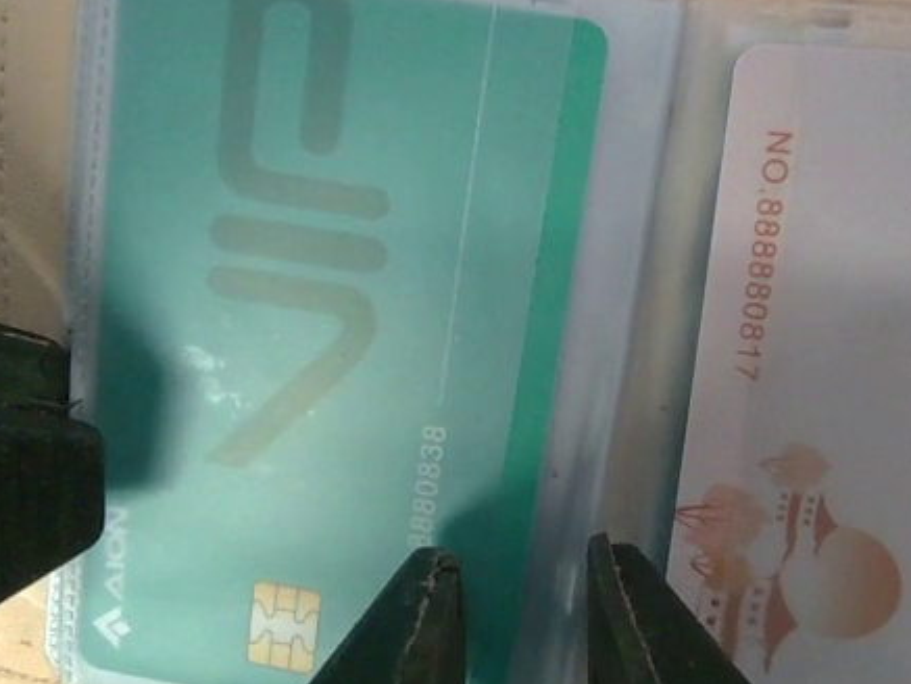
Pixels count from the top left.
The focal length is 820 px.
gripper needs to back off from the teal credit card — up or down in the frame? down
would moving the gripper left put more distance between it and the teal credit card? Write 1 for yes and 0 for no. 0
